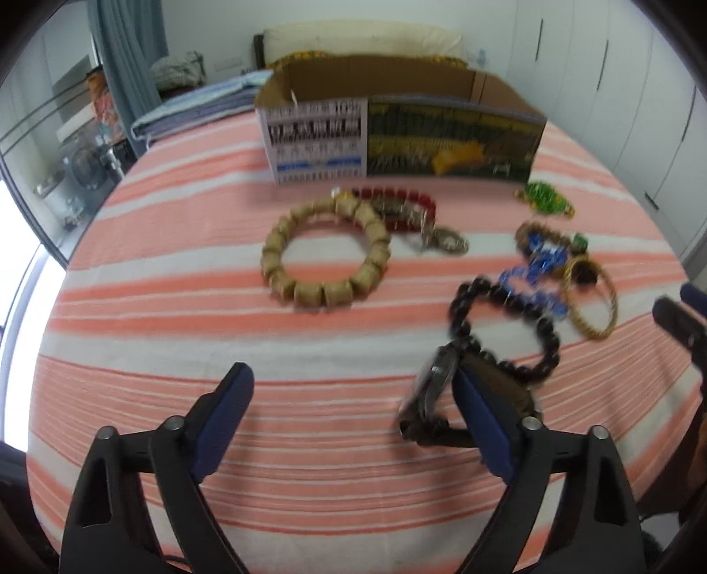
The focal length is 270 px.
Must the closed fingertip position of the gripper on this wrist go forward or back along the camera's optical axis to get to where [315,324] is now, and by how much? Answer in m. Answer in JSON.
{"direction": "forward", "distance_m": 0.026}

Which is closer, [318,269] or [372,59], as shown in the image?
[318,269]

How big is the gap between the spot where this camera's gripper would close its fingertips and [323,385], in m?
0.020

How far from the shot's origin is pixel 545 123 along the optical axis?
178mm

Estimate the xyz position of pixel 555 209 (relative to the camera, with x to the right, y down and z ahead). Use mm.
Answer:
(213, -86, 216)

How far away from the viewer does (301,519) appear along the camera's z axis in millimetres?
95

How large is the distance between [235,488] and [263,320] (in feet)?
0.324

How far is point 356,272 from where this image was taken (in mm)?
164

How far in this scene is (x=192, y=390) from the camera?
131 mm

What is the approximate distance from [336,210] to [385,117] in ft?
0.296

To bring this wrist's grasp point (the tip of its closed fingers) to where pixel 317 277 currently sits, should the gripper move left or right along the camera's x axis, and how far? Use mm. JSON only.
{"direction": "left", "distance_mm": 21}

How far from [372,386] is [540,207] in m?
0.237

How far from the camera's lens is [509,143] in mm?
202

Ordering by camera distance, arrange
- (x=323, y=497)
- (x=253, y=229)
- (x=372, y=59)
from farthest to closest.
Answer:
(x=372, y=59) > (x=253, y=229) > (x=323, y=497)

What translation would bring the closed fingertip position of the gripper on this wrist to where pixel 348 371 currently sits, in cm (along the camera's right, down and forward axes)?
(-0.1, 0.7, 0.9)

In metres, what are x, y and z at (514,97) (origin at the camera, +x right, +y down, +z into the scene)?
(0.204, -0.242, 0.228)

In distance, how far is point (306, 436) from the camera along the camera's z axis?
120mm

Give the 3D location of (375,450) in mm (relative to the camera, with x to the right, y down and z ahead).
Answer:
(12, 76, 116)

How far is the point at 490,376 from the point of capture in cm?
8.8

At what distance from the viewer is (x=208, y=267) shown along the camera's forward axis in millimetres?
183

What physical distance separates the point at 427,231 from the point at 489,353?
0.310 ft

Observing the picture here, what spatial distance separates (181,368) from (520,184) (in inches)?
13.73

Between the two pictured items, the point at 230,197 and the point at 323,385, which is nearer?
the point at 323,385

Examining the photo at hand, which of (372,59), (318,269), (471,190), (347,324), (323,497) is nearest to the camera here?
(323,497)

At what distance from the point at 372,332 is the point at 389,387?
33mm

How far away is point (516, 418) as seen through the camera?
6.8cm

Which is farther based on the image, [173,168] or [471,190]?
[173,168]
